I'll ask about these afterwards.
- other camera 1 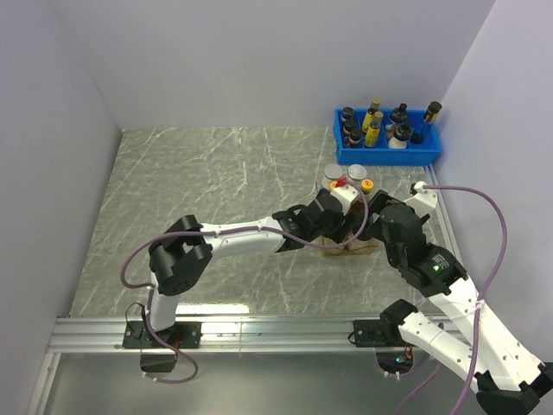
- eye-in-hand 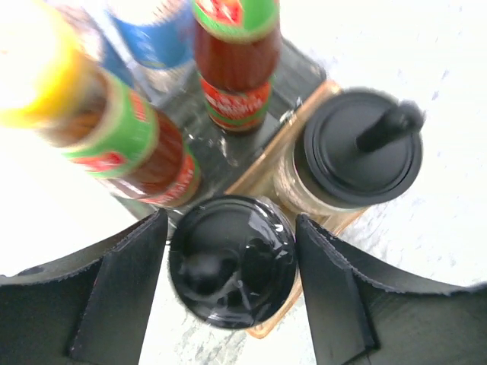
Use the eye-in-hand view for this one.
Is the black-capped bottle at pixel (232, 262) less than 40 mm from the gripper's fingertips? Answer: Yep.
